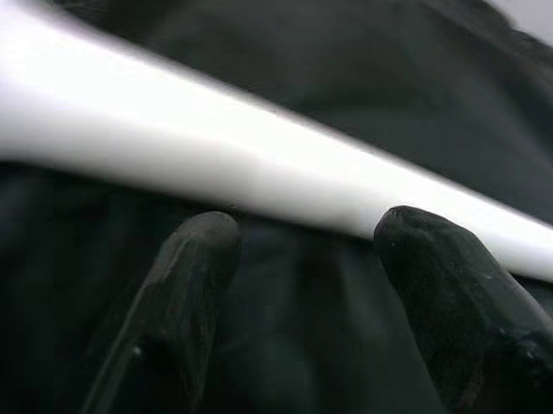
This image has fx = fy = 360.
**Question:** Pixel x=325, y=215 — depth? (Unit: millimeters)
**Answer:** approximately 126 mm

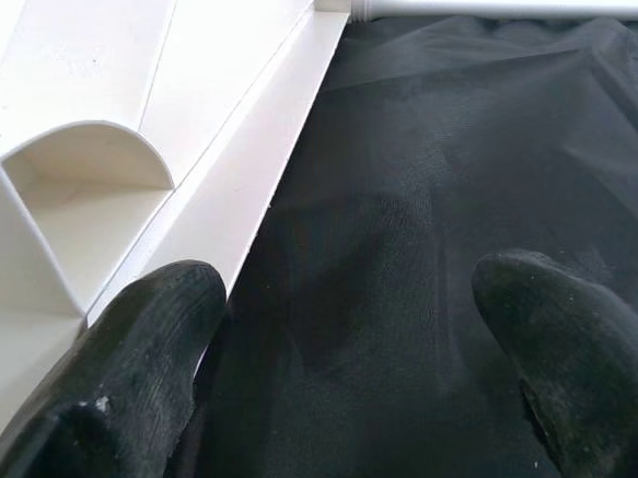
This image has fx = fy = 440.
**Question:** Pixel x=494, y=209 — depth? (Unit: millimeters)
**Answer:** approximately 200 mm

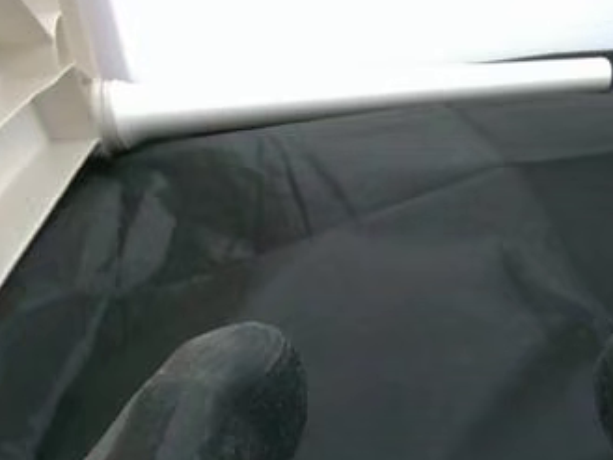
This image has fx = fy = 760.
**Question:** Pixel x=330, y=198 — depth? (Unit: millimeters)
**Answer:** approximately 439 mm

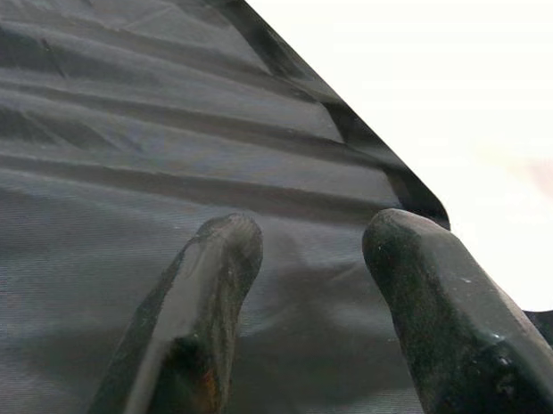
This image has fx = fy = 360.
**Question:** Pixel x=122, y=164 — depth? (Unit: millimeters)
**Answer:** approximately 182 mm

